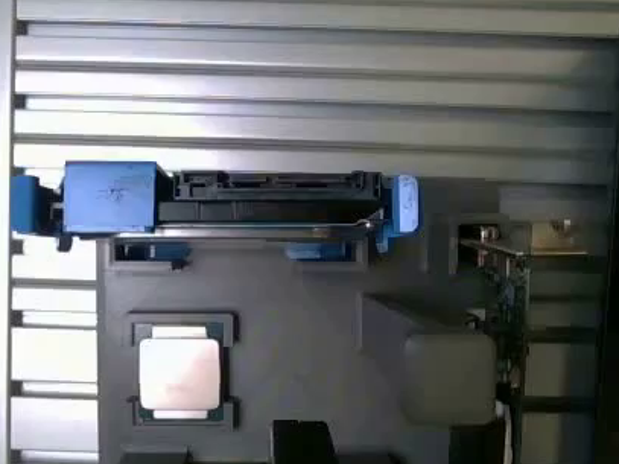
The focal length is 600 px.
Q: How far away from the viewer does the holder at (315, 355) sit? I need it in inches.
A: Estimated at 12.8 inches.
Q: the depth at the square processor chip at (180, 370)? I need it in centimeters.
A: About 30.5 centimeters.
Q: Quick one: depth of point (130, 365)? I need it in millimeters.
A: The camera is 318 millimeters from point (130, 365).
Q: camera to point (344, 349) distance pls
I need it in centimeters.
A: 32.5 centimeters, roughly.
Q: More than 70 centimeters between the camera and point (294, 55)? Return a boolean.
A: false
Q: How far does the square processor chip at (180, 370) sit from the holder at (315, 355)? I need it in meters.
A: ~0.073 meters
